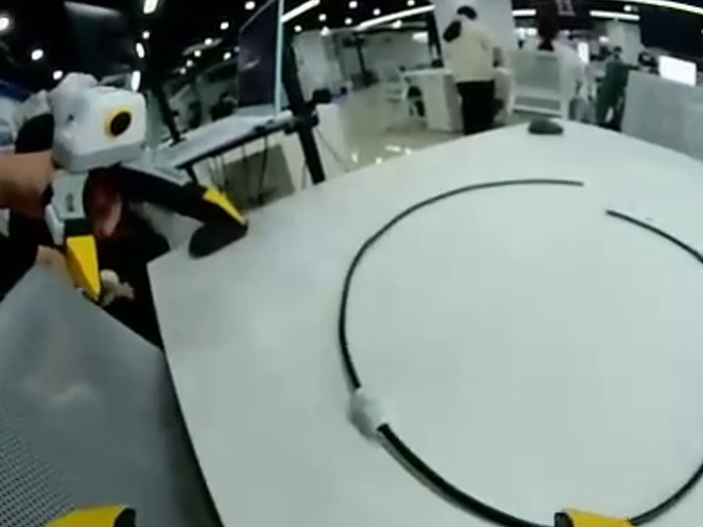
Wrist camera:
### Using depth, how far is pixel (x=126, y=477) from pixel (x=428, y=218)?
Around 44.8 cm.

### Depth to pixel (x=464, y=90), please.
Around 341.6 cm.

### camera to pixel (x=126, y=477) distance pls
Around 19.9 cm.

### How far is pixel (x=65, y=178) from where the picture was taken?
Around 24.1 cm.

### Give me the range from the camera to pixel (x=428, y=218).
Around 50.2 cm.

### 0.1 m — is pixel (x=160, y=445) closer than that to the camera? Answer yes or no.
No.

